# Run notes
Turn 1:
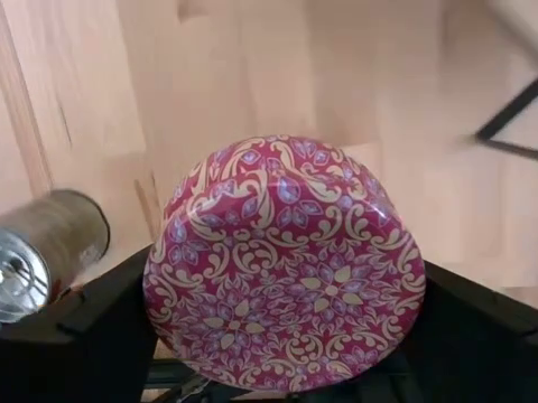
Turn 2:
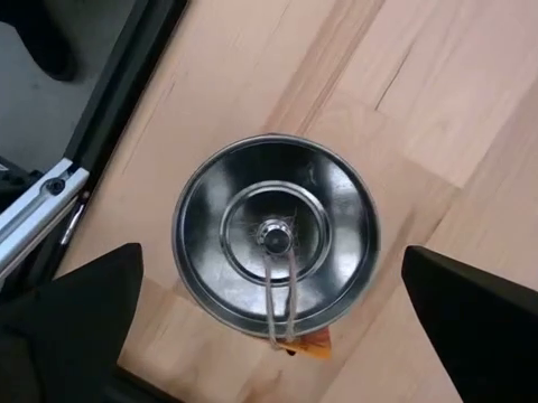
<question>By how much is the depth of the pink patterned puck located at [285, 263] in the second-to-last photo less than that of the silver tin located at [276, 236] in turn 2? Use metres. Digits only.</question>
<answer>0.057</answer>
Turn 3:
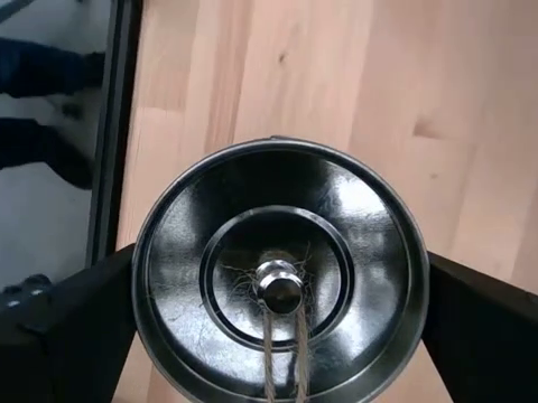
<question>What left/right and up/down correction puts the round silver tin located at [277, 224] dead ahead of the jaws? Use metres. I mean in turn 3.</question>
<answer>0.002 left and 0.017 up</answer>
